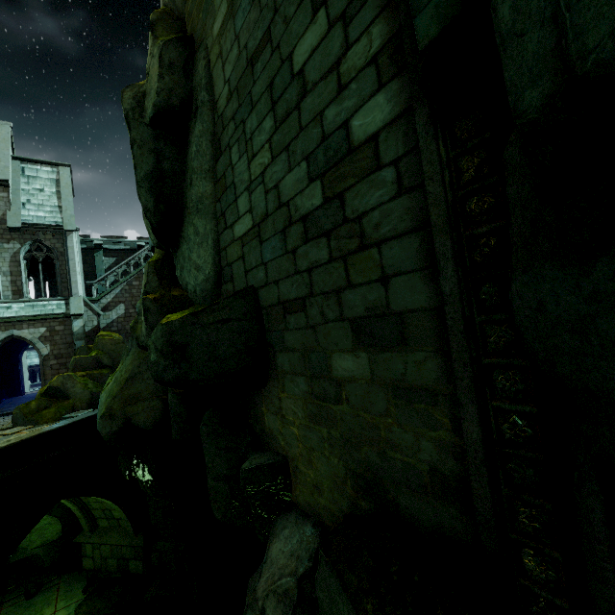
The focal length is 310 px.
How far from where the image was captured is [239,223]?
711 centimetres

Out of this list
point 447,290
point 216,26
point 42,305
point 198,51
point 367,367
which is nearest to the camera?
point 447,290

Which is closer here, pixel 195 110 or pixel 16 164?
pixel 195 110

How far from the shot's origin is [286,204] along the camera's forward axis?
5.45m

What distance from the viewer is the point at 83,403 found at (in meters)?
17.2

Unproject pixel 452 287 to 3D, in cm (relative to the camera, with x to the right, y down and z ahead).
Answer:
(144, -20, 306)

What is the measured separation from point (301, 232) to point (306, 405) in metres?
3.02

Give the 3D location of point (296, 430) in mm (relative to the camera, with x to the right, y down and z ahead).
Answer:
(-209, 2319, 5820)

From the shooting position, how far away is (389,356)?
152 inches

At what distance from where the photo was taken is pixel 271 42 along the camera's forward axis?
543 centimetres

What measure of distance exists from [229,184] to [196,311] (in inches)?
124

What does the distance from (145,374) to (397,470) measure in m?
11.0

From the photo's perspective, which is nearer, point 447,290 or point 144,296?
point 447,290

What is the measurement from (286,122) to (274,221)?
166cm

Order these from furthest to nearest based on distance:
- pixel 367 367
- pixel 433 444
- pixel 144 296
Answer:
pixel 144 296 → pixel 367 367 → pixel 433 444

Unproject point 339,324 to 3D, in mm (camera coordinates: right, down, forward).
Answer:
(478, 250, 4570)

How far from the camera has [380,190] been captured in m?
3.76

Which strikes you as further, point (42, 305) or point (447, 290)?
point (42, 305)

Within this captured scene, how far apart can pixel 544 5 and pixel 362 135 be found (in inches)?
97.7

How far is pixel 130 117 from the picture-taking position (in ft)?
30.2

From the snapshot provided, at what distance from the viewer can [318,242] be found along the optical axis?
4.82 m

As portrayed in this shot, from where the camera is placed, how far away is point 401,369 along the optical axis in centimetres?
373

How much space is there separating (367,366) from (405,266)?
57.3 inches
